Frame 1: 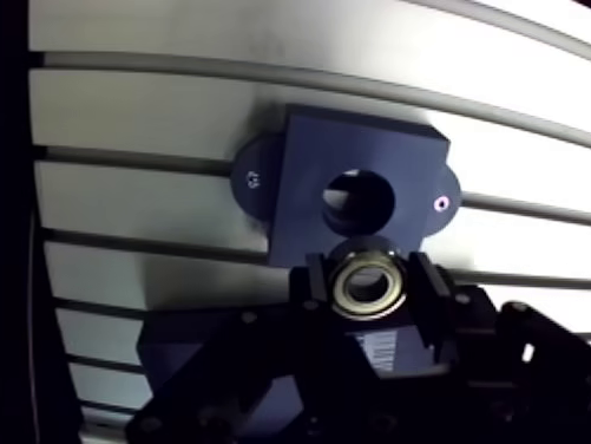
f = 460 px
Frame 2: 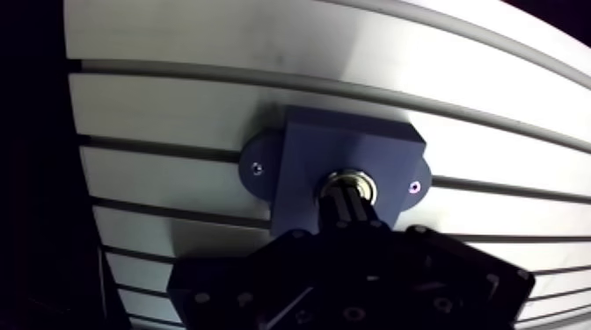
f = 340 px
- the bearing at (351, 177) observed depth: 0.173 meters
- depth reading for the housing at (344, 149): 0.168 meters
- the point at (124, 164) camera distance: 0.201 meters
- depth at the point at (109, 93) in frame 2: 0.175 meters
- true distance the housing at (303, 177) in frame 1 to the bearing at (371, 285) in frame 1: 0.057 meters
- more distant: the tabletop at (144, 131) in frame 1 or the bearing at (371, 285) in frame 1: the tabletop
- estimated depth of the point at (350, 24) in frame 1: 0.194 meters
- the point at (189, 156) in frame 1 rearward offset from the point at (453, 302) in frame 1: 0.083 meters
